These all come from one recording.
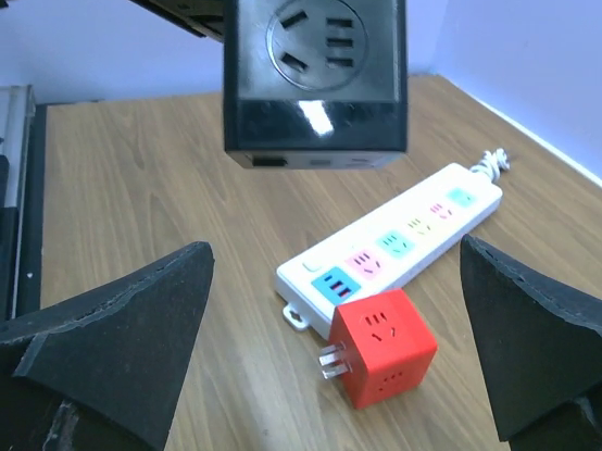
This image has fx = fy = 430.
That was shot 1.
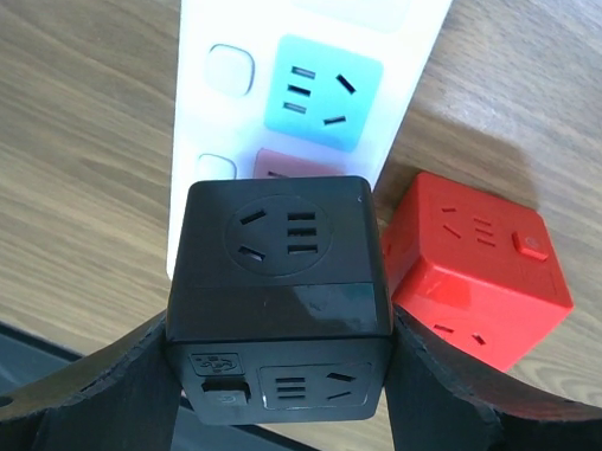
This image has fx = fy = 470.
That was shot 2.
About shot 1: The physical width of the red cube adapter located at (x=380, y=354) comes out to 9.1 cm.
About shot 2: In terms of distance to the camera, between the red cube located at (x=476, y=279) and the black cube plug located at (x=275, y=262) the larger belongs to the red cube.
